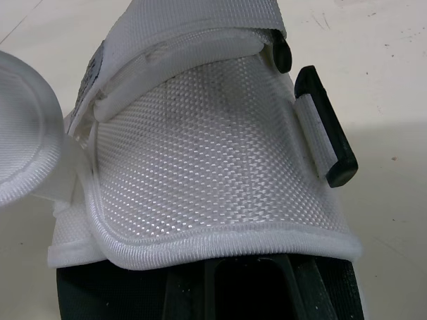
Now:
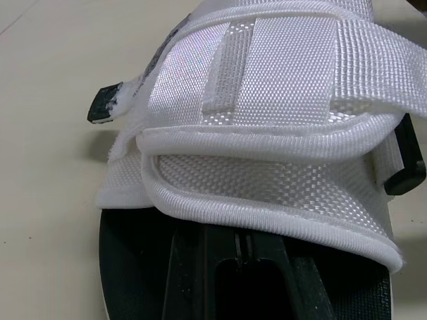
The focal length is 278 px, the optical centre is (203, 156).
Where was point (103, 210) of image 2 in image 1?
on the gripper
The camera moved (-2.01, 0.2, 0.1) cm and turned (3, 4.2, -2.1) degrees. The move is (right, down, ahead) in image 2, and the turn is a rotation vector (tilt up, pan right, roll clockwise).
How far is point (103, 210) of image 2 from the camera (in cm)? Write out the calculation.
In image 1: it moves with the camera, so can't triangulate
Depth ≈ 10.2 cm
